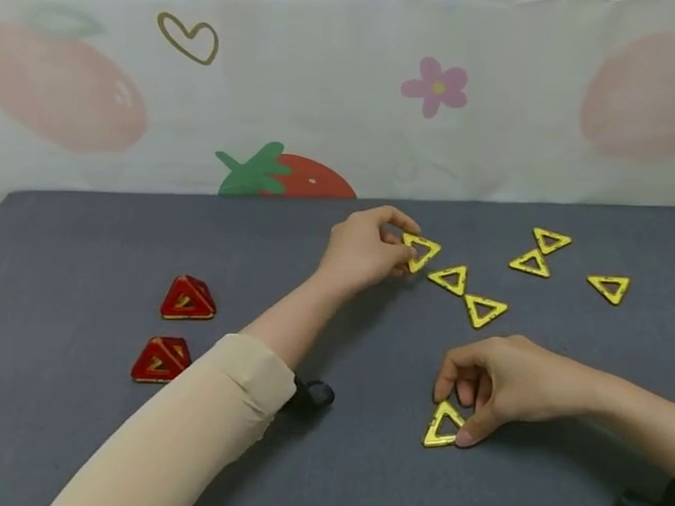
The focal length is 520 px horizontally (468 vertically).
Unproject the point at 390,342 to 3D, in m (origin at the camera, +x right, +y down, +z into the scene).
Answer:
(0.049, 0.094, 0.489)

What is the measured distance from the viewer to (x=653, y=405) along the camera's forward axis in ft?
1.04

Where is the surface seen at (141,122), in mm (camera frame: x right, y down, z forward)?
(-209, -158, 605)

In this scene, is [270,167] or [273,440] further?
[270,167]

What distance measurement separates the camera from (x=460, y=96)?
534mm

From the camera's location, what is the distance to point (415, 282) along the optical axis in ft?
1.79

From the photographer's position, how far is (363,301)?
53.0cm

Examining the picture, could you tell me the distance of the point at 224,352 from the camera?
36.1cm

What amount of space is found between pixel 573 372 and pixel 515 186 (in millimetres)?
325

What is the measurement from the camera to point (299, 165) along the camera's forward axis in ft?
2.04

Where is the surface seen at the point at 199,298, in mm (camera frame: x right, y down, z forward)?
(-129, 48, 526)

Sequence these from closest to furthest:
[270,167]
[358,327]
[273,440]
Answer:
1. [273,440]
2. [358,327]
3. [270,167]

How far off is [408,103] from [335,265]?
0.796ft

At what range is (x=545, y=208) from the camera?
2.032 feet

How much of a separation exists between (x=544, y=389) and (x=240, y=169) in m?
0.44

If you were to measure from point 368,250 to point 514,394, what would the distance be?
0.17 meters

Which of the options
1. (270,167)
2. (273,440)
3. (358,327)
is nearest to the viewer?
(273,440)

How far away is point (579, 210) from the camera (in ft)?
2.00

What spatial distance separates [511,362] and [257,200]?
1.352 ft

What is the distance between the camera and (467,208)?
0.63 meters

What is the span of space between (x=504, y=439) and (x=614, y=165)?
373 millimetres

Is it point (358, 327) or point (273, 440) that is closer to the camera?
point (273, 440)
